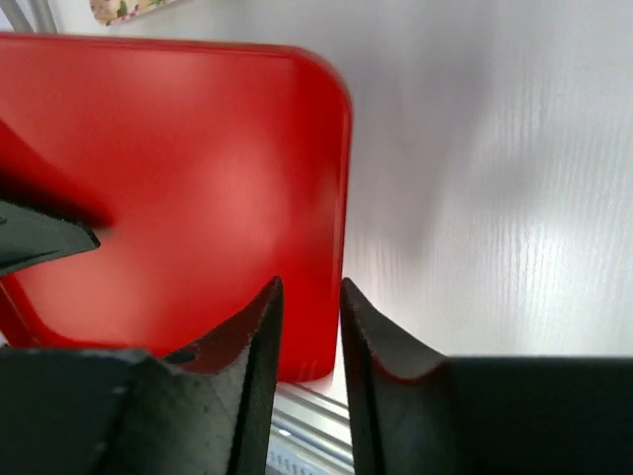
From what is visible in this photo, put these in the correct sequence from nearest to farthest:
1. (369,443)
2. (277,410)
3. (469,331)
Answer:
(369,443) < (469,331) < (277,410)

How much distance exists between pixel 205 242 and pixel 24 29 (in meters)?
0.56

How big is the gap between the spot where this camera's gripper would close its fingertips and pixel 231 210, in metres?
0.04

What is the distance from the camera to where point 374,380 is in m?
0.06

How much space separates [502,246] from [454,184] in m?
0.05

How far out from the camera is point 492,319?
0.25 m

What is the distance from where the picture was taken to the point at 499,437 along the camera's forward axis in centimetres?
3.0

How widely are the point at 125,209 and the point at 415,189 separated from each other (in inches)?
6.92

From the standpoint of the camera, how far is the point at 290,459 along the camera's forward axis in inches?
16.70

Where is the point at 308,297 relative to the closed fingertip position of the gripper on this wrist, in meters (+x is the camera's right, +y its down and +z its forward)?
(-0.002, 0.010, 0.029)

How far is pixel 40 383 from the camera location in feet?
0.11

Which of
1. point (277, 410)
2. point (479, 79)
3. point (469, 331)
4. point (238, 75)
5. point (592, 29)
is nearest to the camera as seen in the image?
point (238, 75)

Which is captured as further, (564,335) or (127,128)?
(564,335)

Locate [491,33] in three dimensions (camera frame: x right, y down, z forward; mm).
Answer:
(95, -111, 209)

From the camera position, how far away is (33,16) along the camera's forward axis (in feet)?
1.62

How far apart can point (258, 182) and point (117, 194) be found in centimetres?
6.4

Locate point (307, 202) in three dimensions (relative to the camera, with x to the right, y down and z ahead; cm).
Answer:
(-0.4, -1.4, 15.1)

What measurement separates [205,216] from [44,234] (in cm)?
7.3

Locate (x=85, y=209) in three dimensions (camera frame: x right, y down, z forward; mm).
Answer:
(-103, -12, 170)

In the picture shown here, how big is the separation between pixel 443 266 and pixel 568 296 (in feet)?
0.24

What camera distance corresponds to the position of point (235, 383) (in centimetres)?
6.3

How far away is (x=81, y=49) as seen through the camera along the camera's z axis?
0.425ft

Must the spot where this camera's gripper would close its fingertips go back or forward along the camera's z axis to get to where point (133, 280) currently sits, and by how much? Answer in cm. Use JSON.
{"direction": "forward", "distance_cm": 4.4}

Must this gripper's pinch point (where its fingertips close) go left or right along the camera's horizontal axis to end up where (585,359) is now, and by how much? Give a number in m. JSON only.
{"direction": "right", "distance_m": 0.027}

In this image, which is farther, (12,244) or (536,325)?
(536,325)

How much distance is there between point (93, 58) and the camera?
13.1 centimetres

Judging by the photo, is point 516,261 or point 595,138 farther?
point 516,261
